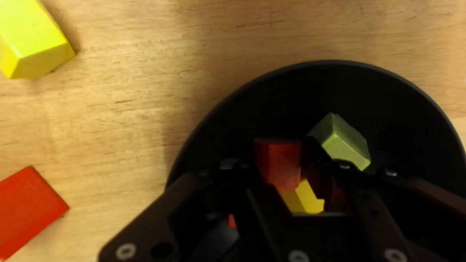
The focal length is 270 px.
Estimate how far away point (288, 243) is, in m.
0.072
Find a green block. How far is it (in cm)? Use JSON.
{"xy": [343, 142], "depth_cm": 15.9}
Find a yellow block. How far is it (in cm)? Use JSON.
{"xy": [36, 49], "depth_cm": 14.2}
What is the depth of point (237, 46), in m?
0.186
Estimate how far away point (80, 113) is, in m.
0.181
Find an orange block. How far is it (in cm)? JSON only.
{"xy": [33, 206], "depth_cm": 17.1}
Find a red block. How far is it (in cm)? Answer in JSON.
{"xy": [277, 152], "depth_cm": 15.9}
